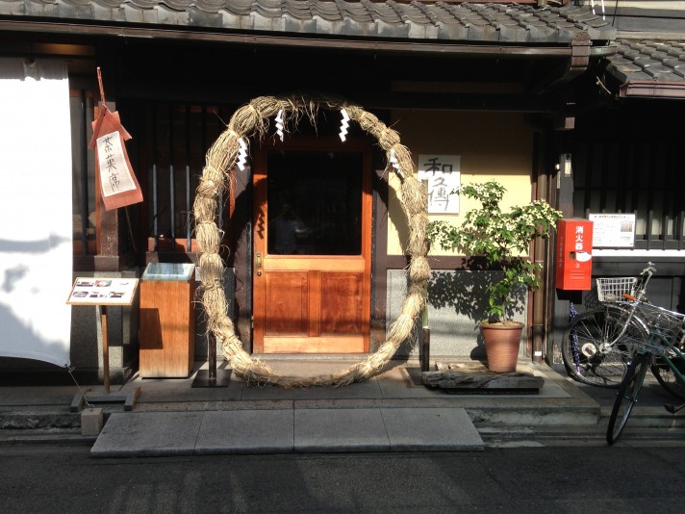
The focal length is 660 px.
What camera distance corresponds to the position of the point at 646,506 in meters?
4.75

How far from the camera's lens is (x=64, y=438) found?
237 inches

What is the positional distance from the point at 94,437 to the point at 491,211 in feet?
14.8

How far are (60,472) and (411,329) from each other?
11.7 feet

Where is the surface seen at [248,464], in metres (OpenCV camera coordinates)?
(-0.78, 1.72, 5.48)

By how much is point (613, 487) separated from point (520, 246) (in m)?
2.76

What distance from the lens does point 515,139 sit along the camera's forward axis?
788 centimetres

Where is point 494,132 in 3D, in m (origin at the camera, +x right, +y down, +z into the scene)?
(1.81, -1.48, 7.86)

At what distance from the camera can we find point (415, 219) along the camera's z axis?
22.4 feet

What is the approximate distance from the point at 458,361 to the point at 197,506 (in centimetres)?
400

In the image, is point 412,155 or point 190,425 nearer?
point 190,425

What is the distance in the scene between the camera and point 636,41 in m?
7.98

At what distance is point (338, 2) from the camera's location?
747 cm

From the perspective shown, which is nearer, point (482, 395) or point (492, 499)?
point (492, 499)

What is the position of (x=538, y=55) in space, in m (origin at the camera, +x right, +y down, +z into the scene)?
(1.88, -1.94, 6.36)

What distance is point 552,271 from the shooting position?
7.61 metres

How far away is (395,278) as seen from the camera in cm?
786

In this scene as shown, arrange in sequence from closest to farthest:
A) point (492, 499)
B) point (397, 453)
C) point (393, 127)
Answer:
point (492, 499), point (397, 453), point (393, 127)

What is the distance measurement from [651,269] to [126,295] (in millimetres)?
5741

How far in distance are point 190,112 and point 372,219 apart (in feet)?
8.10

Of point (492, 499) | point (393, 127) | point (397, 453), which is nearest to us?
point (492, 499)

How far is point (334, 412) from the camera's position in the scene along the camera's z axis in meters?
6.28

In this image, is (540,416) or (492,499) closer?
(492,499)
